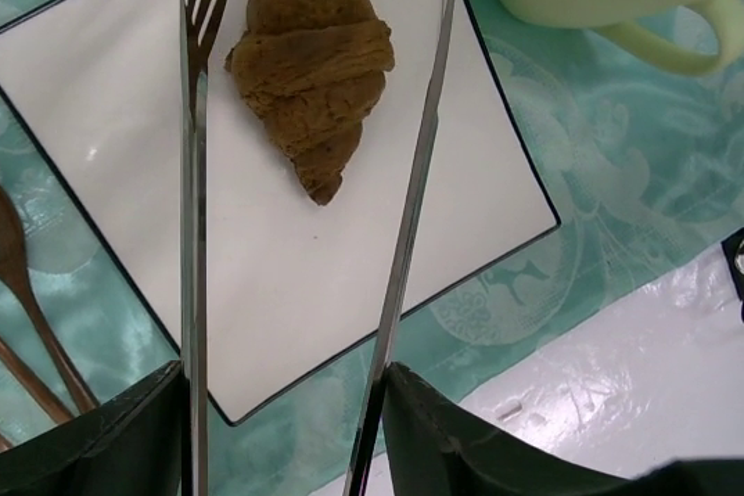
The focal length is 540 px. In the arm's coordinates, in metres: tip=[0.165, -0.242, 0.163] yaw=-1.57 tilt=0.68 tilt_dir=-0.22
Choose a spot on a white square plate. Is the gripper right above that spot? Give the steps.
White square plate: pixel (275, 279)
Where the gripper would land: (245, 283)
Error right in the picture ≈ 0.015 m
Error up in the picture ≈ 0.001 m
Picture right, in the arm's axes = (cos(yaw), sin(yaw)) = (cos(-1.57), sin(-1.57)) = (0.001, -1.000)
Picture up, in the arm's axes = (-sin(yaw), cos(yaw)) = (1.000, 0.001)
Move = error right * picture right + error up * picture up = 0.015 * (0.001, -1.000) + 0.001 * (1.000, 0.001) = (0.001, -0.015) m
Goal = tip + move = (0.165, -0.242) + (0.001, -0.015) = (0.166, -0.257) m
Length of the move = sqrt(0.001^2 + (-0.015)^2) = 0.015 m
Lined up (within 0.02 m)? 0.015 < 0.02, so yes
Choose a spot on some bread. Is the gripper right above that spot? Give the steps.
Bread: pixel (313, 69)
Where the gripper would land: (245, 283)
Error right in the picture ≈ 0.029 m
Error up in the picture ≈ 0.098 m
Picture right, in the arm's axes = (cos(yaw), sin(yaw)) = (cos(-1.57), sin(-1.57)) = (0.001, -1.000)
Picture up, in the arm's axes = (-sin(yaw), cos(yaw)) = (1.000, 0.001)
Move = error right * picture right + error up * picture up = 0.029 * (0.001, -1.000) + 0.098 * (1.000, 0.001) = (0.098, -0.029) m
Goal = tip + move = (0.165, -0.242) + (0.098, -0.029) = (0.263, -0.271) m
Length of the move = sqrt(0.098^2 + (-0.029)^2) = 0.102 m
Lined up (within 0.02 m)? 0.102 >= 0.02, so no
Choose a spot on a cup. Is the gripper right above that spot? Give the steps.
Cup: pixel (592, 6)
Where the gripper would land: (245, 283)
Error right in the picture ≈ 0.148 m
Error up in the picture ≈ 0.125 m
Picture right, in the arm's axes = (cos(yaw), sin(yaw)) = (cos(-1.57), sin(-1.57)) = (0.001, -1.000)
Picture up, in the arm's axes = (-sin(yaw), cos(yaw)) = (1.000, 0.001)
Move = error right * picture right + error up * picture up = 0.148 * (0.001, -1.000) + 0.125 * (1.000, 0.001) = (0.125, -0.148) m
Goal = tip + move = (0.165, -0.242) + (0.125, -0.148) = (0.290, -0.390) m
Length of the move = sqrt(0.125^2 + (-0.148)^2) = 0.194 m
Lined up (within 0.02 m)? 0.194 >= 0.02, so no
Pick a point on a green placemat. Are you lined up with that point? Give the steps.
Green placemat: pixel (578, 180)
Where the gripper would land: (245, 283)
Error right in the picture ≈ 0.191 m
Error up in the picture ≈ 0.052 m
Picture right, in the arm's axes = (cos(yaw), sin(yaw)) = (cos(-1.57), sin(-1.57)) = (0.001, -1.000)
Picture up, in the arm's axes = (-sin(yaw), cos(yaw)) = (1.000, 0.001)
Move = error right * picture right + error up * picture up = 0.191 * (0.001, -1.000) + 0.052 * (1.000, 0.001) = (0.052, -0.191) m
Goal = tip + move = (0.165, -0.242) + (0.052, -0.191) = (0.217, -0.433) m
Length of the move = sqrt(0.052^2 + (-0.191)^2) = 0.198 m
Lined up (within 0.02 m)? 0.198 >= 0.02, so no
